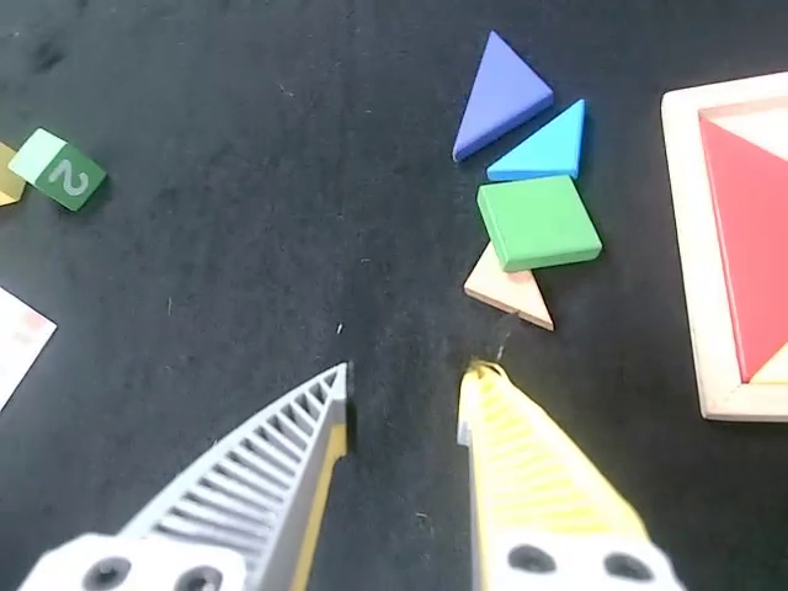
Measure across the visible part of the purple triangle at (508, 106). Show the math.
Physical size ≈ 2.9 cm
Edges: (470, 94), (535, 115)
Size in the image = √((535 - 470)² + (115 - 94)²) = 68 px
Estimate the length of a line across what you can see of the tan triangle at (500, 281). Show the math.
Physical size ≈ 3.0 cm
Edges: (474, 266), (547, 310)
Size in the image = √((547 - 474)² + (310 - 266)²) = 85 px
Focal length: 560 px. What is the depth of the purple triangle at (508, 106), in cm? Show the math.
Distance = focal length · physical size / size in the image = 560 · 2.9 / 68 = 23.9 cm
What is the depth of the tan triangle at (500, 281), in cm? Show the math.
Distance = focal length · physical size / size in the image = 560 · 3.0 / 85 = 19.8 cm
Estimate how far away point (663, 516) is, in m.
0.162
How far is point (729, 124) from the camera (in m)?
0.203
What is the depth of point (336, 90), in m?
0.285
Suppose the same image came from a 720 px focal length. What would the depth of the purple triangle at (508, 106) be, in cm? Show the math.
Distance = focal length · physical size / size in the image = 720 · 2.9 / 68 = 30.7 cm
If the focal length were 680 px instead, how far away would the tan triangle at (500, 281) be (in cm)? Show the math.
Distance = focal length · physical size / size in the image = 680 · 3.0 / 85 = 24.0 cm
